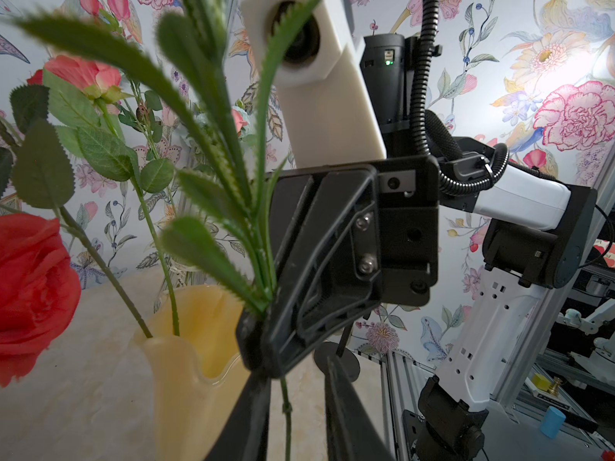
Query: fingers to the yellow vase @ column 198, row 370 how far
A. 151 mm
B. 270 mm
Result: A
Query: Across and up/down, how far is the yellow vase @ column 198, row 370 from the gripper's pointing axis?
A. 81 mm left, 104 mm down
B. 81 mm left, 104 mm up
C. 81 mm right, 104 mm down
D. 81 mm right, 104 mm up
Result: A
